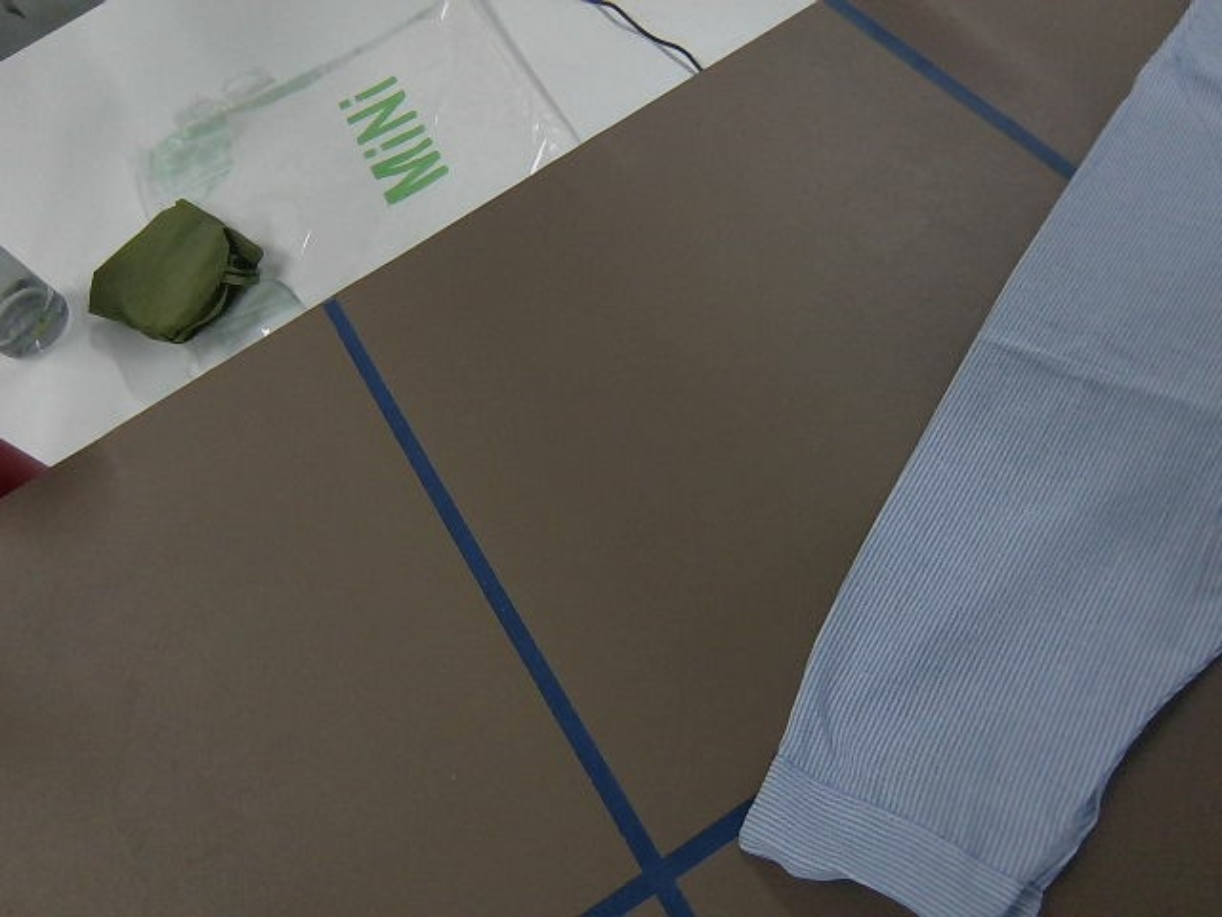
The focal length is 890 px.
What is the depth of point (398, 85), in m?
0.82
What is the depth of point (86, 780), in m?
0.46
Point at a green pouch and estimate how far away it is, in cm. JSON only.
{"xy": [172, 268], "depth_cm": 71.5}
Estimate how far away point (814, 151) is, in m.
0.55
